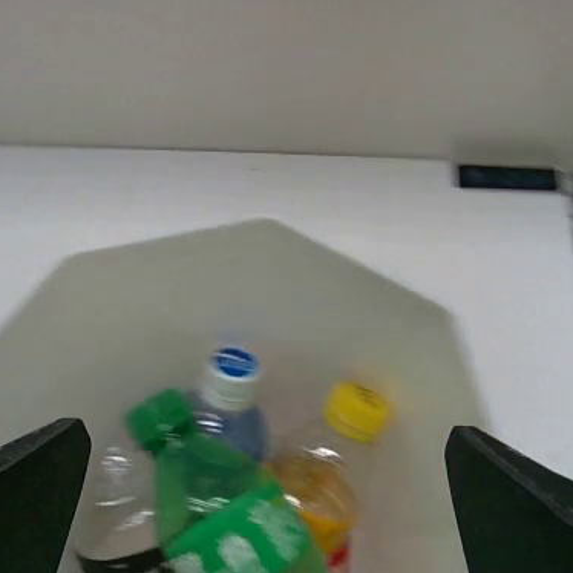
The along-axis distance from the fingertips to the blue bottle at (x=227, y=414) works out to 12.0 centimetres.
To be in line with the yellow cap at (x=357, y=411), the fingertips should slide 4.0 centimetres right.
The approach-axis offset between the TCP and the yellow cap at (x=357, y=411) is 9.9 centimetres.
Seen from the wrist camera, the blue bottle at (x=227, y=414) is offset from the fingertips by 3.2 centimetres left.
